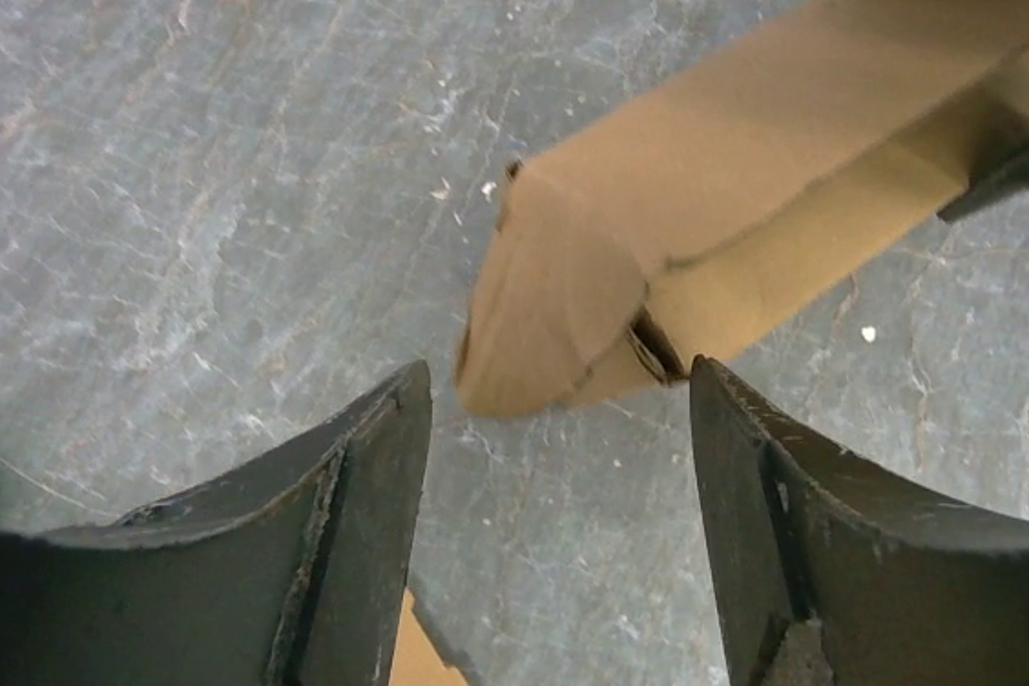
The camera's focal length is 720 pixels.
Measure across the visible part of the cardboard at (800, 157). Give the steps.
True size ≈ 6.0 cm
Endpoints: (733, 42), (862, 262)
Size in the image = √((862 - 733)² + (262 - 42)²) = 255 px
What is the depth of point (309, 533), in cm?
7.7
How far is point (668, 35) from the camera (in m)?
0.415
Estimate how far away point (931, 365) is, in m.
0.336
